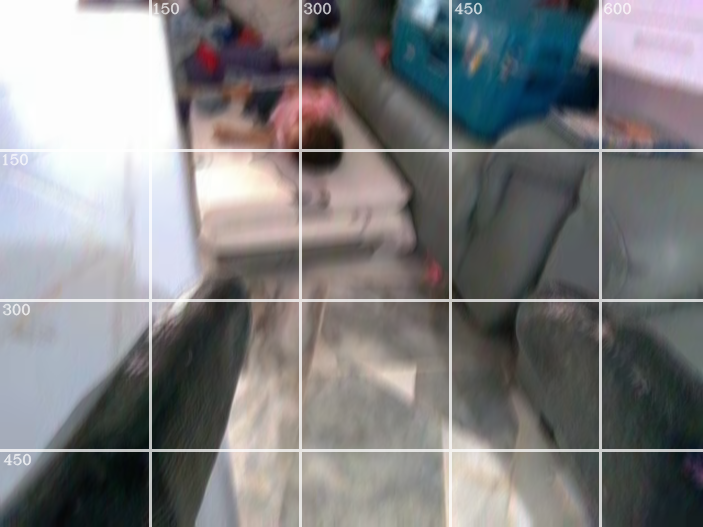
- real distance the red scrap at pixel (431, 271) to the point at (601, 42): 632 mm
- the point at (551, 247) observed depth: 785 mm
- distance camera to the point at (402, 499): 789 mm
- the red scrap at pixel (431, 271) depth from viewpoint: 1202 mm
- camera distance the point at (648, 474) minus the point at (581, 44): -766 mm
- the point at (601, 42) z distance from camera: 796 mm
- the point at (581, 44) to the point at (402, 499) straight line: 899 mm
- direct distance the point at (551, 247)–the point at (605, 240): 170 mm
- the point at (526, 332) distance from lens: 94 mm
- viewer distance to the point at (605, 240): 616 mm
